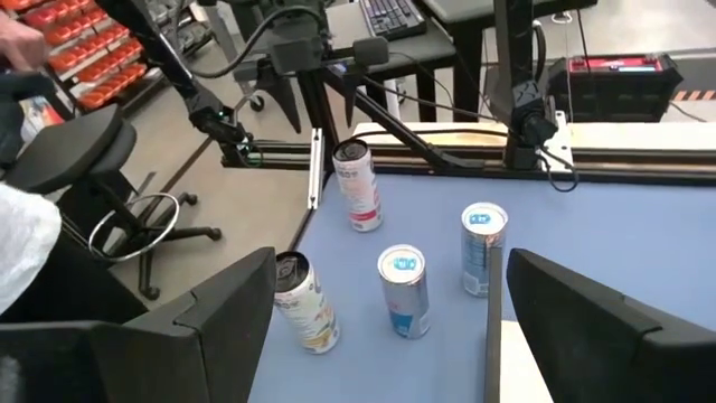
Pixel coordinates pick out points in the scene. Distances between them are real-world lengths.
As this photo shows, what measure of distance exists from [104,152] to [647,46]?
3273mm

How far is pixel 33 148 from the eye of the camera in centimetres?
146.4

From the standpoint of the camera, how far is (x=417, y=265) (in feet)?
1.306

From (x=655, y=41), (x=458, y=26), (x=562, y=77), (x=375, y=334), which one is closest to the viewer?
(x=375, y=334)

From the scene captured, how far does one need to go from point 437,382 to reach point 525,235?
0.263 meters

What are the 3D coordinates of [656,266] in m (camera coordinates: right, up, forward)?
(0.397, -0.086, 0.484)

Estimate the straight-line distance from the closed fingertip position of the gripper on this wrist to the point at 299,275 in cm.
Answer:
29.4

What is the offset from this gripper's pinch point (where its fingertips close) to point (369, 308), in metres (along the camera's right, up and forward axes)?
(0.001, -0.130, 0.406)

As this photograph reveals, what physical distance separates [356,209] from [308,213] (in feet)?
0.432

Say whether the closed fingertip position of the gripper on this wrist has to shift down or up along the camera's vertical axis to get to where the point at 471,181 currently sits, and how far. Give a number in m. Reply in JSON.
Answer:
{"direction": "up", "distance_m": 0.058}

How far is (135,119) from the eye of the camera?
3.121m

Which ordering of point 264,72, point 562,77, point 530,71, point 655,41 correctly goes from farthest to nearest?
point 655,41, point 562,77, point 530,71, point 264,72

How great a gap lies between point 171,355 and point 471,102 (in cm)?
111.3

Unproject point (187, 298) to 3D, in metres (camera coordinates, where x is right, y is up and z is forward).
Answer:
(-0.035, -0.019, 0.072)

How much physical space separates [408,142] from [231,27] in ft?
8.735

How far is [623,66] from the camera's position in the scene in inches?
65.14

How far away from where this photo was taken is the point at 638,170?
1.958 ft

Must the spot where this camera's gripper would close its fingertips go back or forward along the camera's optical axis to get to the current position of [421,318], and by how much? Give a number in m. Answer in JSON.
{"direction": "forward", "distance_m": 0.338}

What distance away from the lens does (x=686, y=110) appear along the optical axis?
6.376 ft

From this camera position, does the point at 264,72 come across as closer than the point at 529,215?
Yes

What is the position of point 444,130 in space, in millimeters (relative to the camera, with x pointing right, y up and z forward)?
(177, 155, 771)

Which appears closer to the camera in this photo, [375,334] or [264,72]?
[264,72]

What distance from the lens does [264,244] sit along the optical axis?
1807 mm

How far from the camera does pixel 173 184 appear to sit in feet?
7.604

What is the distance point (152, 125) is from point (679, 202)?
131.73 inches

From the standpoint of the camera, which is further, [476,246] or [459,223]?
[459,223]

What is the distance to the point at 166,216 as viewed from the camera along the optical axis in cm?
195.4
